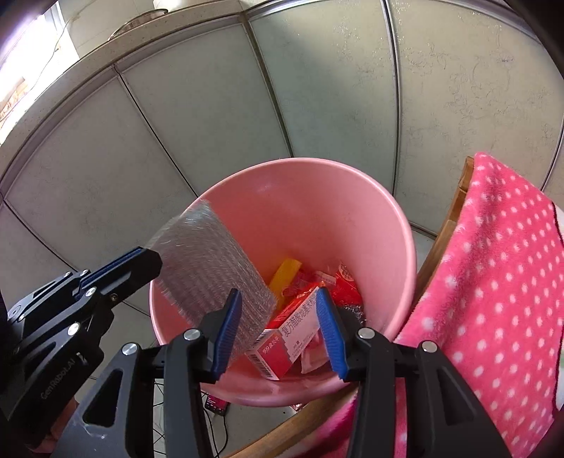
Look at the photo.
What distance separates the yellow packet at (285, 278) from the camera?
~11.7 inches.
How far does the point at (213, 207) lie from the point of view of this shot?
~9.0 inches.
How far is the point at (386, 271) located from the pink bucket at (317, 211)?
~4.4 inches.
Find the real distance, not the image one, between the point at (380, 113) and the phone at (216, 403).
~33.9 inches.
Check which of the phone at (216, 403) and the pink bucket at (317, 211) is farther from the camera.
The phone.
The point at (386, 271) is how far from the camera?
~6.7 inches.
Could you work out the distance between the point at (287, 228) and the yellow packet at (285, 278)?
~2.7 inches.
